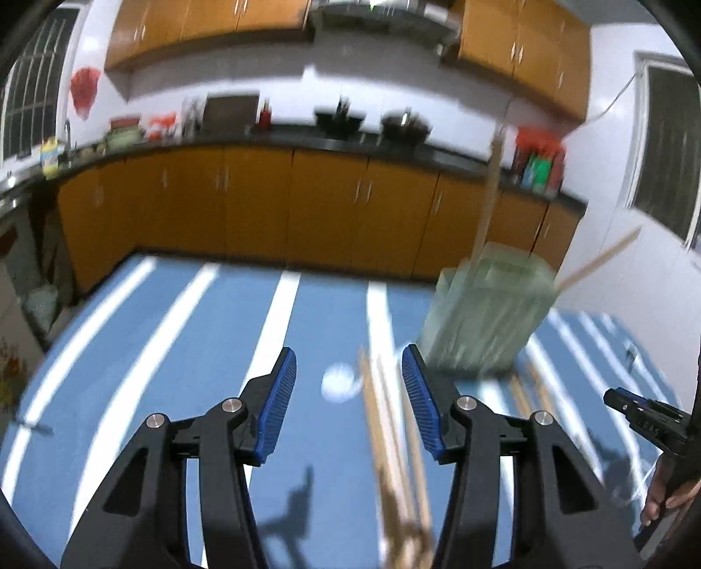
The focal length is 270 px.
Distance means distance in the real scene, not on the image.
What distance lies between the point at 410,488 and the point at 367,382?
4.97 inches

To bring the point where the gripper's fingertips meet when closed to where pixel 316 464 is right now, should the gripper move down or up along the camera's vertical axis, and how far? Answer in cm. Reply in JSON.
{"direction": "down", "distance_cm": 12.1}

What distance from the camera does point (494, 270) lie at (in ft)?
0.896

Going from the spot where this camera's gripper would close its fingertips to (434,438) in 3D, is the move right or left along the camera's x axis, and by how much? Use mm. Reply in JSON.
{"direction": "right", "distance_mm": 25}

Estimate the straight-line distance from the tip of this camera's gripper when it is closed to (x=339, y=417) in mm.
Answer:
144

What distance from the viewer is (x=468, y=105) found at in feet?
5.015

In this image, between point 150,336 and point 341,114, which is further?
point 341,114

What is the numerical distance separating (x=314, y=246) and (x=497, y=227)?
3.653 ft

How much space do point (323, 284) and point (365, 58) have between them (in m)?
1.828

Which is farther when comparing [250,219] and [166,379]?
[250,219]

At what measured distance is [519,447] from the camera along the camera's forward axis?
60mm

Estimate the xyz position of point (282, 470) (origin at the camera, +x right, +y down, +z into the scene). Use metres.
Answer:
(-0.057, 0.157, 0.184)

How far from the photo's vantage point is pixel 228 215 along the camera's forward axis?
140.9 cm

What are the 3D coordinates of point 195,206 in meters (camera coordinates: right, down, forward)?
(-0.911, -0.456, 1.365)

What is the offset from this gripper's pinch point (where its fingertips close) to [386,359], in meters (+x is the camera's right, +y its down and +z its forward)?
(0.044, 0.056, 0.183)

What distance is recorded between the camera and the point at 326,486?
0.583 ft

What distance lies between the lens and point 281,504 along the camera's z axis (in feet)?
0.515

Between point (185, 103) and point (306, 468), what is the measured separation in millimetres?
2204

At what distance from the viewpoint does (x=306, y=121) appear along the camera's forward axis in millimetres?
1624

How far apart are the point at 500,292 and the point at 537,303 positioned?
0.196 ft

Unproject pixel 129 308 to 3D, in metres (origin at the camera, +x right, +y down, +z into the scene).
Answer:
(-0.316, 0.036, 0.291)

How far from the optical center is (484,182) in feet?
4.313

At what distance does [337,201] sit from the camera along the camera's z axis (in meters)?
1.388

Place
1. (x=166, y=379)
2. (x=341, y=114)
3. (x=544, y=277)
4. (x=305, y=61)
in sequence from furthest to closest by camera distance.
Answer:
(x=305, y=61), (x=341, y=114), (x=544, y=277), (x=166, y=379)

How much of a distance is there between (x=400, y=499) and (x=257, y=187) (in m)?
1.454

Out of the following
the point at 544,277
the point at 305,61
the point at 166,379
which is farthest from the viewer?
the point at 305,61
